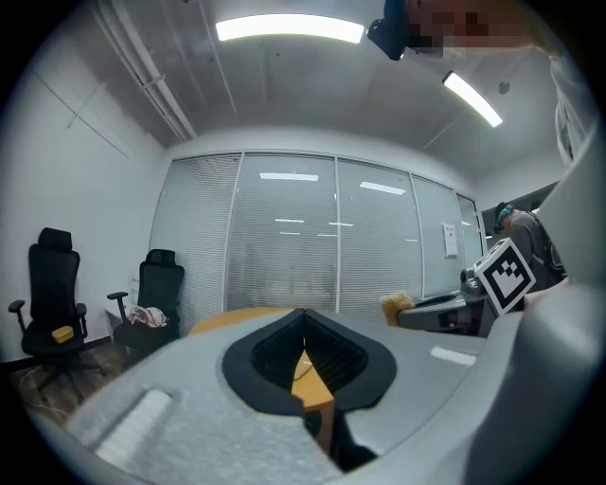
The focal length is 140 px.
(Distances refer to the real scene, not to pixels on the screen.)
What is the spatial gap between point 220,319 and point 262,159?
62.75 inches

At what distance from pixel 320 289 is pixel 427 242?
57.21 inches

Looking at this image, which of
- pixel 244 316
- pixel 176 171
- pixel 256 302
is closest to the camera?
pixel 244 316

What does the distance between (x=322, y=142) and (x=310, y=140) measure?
153 mm

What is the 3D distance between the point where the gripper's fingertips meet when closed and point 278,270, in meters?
1.232

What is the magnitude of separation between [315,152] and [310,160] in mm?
134

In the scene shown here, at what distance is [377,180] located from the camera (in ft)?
5.022

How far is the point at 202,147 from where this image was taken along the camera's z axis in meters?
1.438

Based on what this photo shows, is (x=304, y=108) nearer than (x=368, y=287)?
No

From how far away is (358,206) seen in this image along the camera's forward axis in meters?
1.445

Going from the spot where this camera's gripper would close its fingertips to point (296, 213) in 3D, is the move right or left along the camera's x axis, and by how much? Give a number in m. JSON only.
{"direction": "left", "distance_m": 0.067}

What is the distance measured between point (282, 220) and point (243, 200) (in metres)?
0.466

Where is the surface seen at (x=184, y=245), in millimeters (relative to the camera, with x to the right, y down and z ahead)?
(-1256, 66, 1262)

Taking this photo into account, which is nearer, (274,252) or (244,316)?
(244,316)

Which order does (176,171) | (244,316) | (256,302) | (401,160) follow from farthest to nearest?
(401,160), (176,171), (256,302), (244,316)

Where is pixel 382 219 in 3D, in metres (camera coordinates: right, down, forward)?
(0.868, -0.224, 1.443)

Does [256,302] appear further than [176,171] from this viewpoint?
No

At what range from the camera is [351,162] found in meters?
1.545

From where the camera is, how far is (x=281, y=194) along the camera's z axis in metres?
1.424

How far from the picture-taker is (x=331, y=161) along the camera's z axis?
1.524m

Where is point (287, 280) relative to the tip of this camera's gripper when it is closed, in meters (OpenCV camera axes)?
(-0.150, 0.327, 1.173)

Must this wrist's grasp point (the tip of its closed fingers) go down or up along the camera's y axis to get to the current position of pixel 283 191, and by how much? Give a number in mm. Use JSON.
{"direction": "up", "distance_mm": 549}

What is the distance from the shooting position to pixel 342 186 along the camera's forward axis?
1475mm

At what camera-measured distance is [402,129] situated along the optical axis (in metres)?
1.738

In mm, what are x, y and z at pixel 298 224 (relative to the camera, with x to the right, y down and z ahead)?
(-39, -152, 1380)

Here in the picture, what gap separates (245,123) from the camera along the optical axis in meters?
1.534

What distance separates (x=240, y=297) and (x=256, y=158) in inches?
59.17
